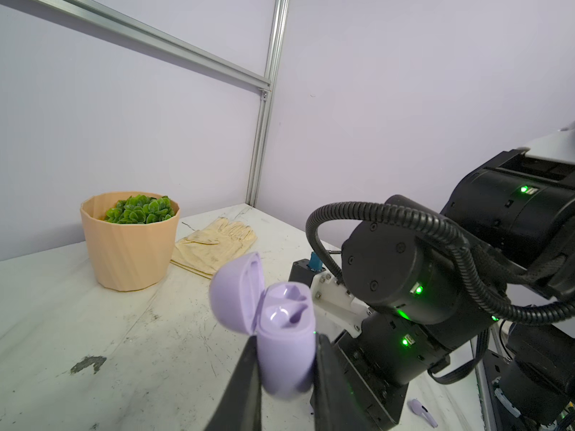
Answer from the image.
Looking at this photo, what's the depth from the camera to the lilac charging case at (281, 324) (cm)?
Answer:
8.3 cm
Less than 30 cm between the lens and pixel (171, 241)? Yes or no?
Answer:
No
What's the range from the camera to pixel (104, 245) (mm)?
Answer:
351 mm
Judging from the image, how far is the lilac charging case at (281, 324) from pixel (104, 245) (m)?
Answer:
0.374 m
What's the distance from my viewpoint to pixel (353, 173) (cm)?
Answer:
73.1 cm
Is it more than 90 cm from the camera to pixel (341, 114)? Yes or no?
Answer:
No
